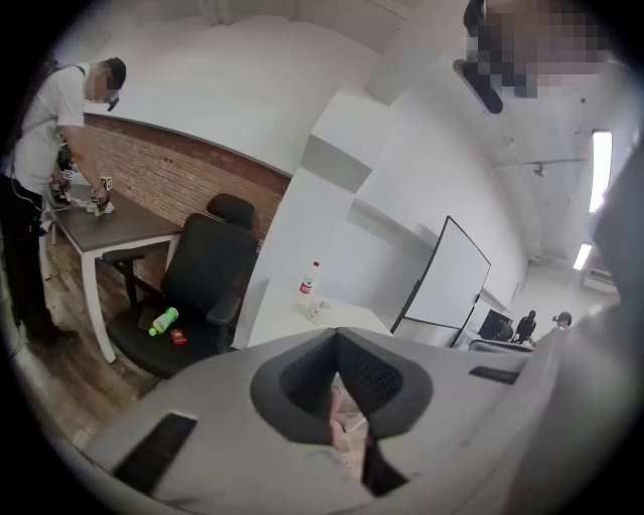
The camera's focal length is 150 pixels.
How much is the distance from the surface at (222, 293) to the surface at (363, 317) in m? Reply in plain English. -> It comes to 0.932 metres.
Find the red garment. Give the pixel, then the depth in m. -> I can't see the red garment here.
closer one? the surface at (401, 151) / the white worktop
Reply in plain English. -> Pretty sure it's the white worktop.
